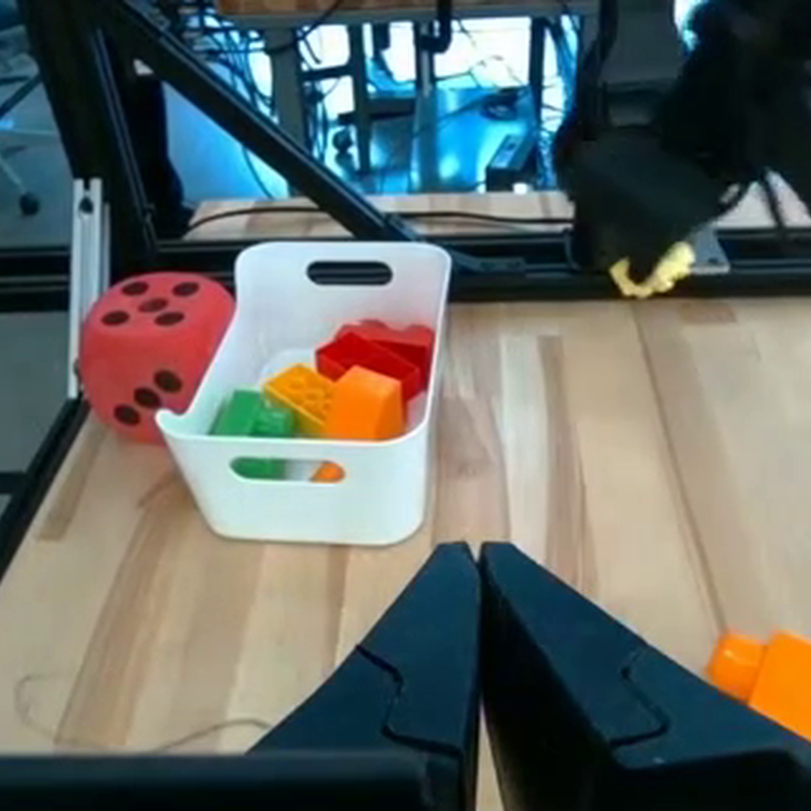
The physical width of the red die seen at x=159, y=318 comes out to 3.0 inches.
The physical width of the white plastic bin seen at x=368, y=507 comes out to 5.5 inches.
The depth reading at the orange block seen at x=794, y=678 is 13.2 inches.
